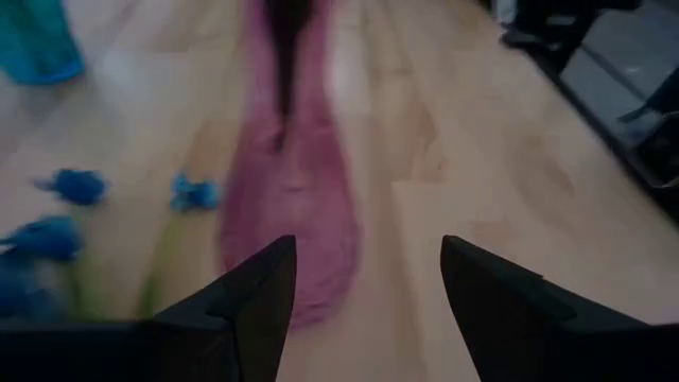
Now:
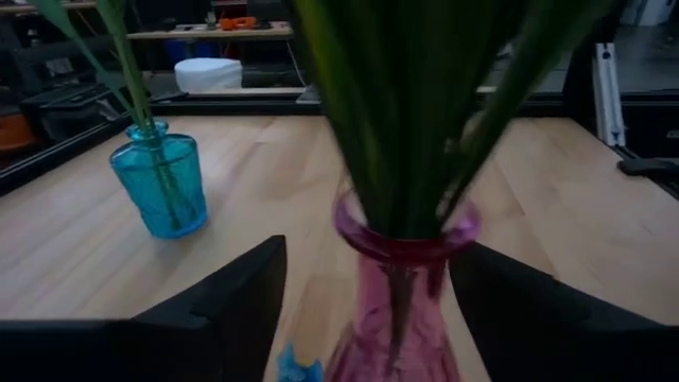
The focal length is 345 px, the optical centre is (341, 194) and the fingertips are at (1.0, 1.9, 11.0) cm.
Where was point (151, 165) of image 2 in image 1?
out of view
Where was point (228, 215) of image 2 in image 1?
[114, 65]
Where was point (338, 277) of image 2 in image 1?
[234, 120]
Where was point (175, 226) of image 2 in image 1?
[42, 69]
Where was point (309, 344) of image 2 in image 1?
[202, 168]
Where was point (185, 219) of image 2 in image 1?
[54, 61]
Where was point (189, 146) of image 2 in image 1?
out of view
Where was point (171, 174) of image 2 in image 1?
[26, 7]
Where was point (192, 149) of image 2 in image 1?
out of view
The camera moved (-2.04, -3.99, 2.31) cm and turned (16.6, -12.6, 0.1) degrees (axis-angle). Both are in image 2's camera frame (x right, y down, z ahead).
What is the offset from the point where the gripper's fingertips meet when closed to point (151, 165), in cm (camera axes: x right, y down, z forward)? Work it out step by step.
In image 1: out of view, so can't triangulate
Depth ~ 28.4 cm
Right of the camera ~ -15.8 cm
Down from the camera ~ -2.4 cm
From the fingertips = (right, down, depth) - fingertips = (-15.8, -2.4, 28.4) - (1.0, 1.9, 11.0) = (-16.8, -4.3, 17.4) cm
Between the fingers? no
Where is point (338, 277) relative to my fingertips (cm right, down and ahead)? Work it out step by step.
In image 1: (234, 120)
Lens distortion: small
With the camera's turn undone = (234, 120) rotated by (-16.6, 12.6, -0.1) degrees = (315, 223)
Parallax in y = 223 - 277 = -54 px
Pixels from centre = 223 - 194 = 29 px
Depth = (focal length * move down - pixels from centre * move ahead) / parallax = (345 * (-3.99) - 29 * 2.31) / (-54) = (-1376.55 - 66.99) / (-54) = -1443.54 / (-54) = 26.7 cm
Right of the camera = (x - centre x) * depth / focal length = (338 - 341) * 26.7 / 345 = -0.2 cm
Down from the camera = (y - centre y) * depth / focal length = (277 - 194) * 26.7 / 345 = 6.4 cm
From the fingertips = (right, down, depth) - fingertips = (-0.2, 6.4, 26.7) - (1.0, 1.9, 11.0) = (-1.2, 4.5, 15.7) cm
Between the fingers? no
